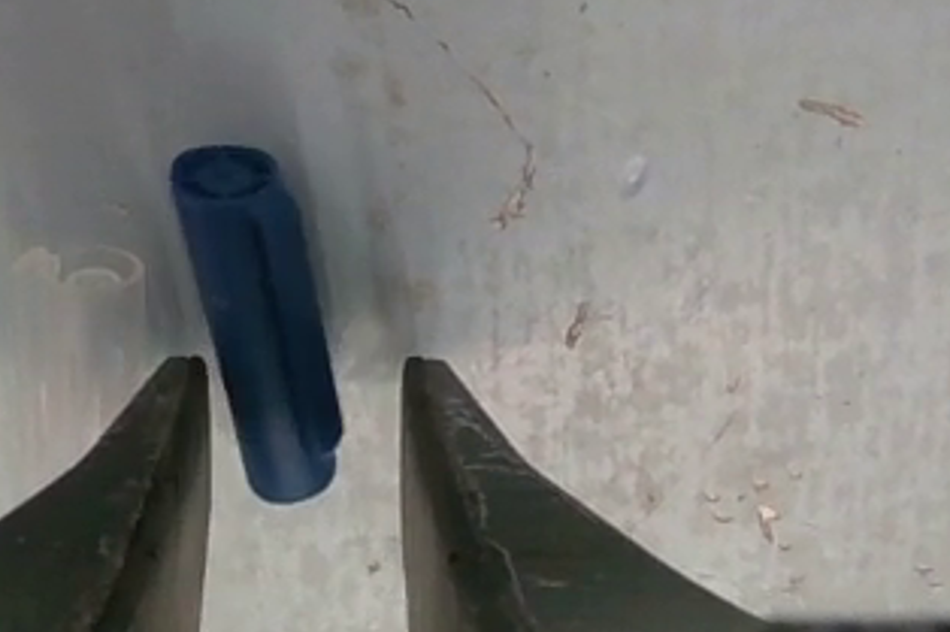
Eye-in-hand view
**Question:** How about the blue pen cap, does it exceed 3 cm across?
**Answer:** No

